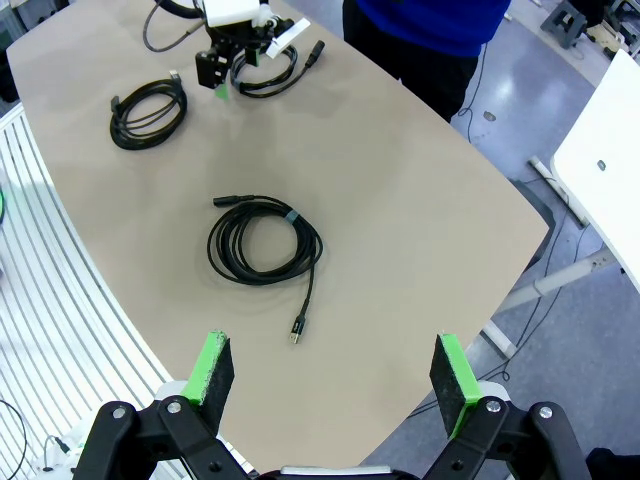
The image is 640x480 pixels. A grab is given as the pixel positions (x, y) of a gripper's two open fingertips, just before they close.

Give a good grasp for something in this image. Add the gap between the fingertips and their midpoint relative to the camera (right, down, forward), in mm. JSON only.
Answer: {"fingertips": [[199, 246], [250, 242]], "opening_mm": 70, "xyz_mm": [-127, -4, 471]}

